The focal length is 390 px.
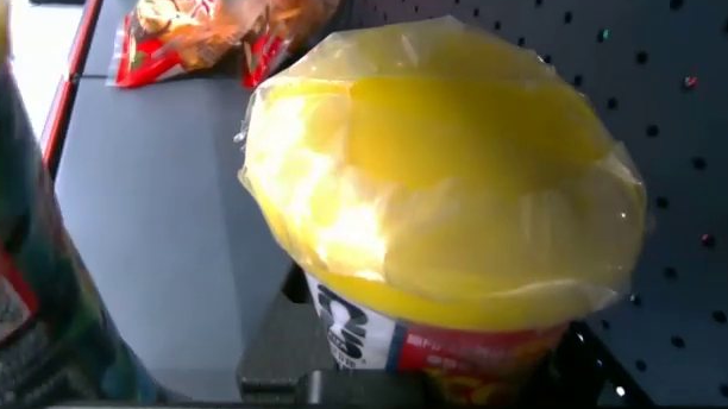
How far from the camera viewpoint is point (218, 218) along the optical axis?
0.308 metres

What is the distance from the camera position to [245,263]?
0.284 m

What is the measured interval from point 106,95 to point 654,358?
490mm

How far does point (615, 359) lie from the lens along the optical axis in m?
0.219

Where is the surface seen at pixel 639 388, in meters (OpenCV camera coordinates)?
(0.149, 0.099, 0.209)

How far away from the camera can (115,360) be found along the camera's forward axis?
136 millimetres

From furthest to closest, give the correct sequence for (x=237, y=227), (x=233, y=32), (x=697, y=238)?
(x=233, y=32), (x=237, y=227), (x=697, y=238)

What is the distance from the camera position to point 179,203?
31.0 cm

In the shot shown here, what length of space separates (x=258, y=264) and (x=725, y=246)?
0.858 ft

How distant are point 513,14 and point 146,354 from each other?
0.305m

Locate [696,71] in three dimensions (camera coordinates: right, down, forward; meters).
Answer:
(0.141, -0.056, 0.162)

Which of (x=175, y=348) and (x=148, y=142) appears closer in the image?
(x=175, y=348)

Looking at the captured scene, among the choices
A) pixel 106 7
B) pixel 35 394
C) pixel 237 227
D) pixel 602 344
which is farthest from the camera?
pixel 106 7

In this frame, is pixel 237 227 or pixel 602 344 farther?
pixel 237 227

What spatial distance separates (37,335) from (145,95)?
1.214 feet

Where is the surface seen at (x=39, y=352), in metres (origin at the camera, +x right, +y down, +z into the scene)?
(-0.082, 0.038, 0.098)

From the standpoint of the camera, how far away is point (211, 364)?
0.229 meters

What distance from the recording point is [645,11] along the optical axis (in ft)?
0.578

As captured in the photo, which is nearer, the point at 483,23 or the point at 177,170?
the point at 483,23

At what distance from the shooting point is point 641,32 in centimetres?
17.9

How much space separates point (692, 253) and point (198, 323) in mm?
269

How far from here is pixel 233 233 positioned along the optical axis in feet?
0.984

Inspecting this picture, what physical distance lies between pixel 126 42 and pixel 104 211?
0.793 ft
